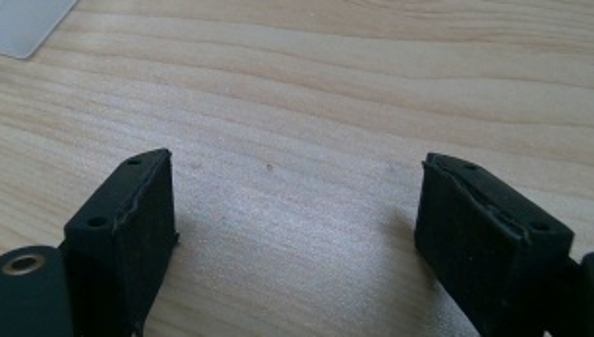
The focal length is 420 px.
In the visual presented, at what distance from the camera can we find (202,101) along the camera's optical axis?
12.6cm

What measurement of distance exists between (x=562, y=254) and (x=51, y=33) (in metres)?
0.151

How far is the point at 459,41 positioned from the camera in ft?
0.480

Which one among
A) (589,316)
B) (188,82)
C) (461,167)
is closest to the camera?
(589,316)

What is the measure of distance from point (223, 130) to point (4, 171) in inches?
2.42

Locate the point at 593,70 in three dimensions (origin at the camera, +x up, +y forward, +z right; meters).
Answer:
(0.032, 0.144, 0.096)

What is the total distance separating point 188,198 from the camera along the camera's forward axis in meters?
0.111

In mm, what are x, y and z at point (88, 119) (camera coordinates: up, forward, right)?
(15, 120, -62)

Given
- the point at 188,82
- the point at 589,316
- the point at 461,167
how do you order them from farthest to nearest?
the point at 188,82
the point at 461,167
the point at 589,316

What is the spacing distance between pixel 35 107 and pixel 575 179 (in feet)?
0.517

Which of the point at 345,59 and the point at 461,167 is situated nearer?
the point at 461,167

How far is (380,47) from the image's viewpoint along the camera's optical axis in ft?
0.465

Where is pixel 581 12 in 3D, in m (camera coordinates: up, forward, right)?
(0.056, 0.158, 0.101)

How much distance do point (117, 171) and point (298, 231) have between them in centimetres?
4.9

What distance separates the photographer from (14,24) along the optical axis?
13.5cm

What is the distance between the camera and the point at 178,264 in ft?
0.335

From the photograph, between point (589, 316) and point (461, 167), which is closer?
point (589, 316)

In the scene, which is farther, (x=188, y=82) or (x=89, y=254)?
(x=188, y=82)

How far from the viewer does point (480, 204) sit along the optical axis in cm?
7.6

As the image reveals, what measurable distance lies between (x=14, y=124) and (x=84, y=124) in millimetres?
21

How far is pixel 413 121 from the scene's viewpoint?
0.129 m

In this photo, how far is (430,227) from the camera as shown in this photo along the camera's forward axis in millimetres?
92

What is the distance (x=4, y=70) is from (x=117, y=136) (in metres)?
0.047
